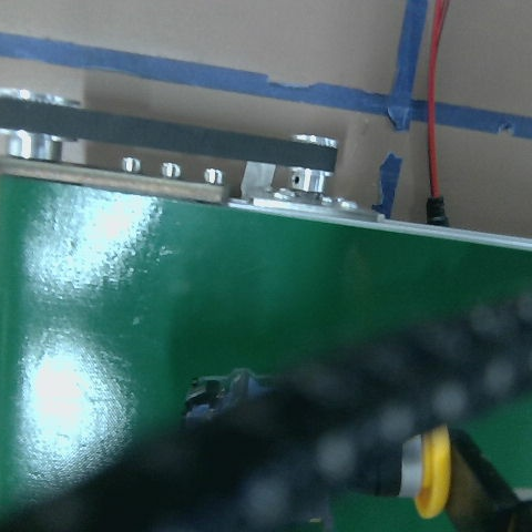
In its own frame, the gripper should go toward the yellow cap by 33 mm to the right and 5 mm down.
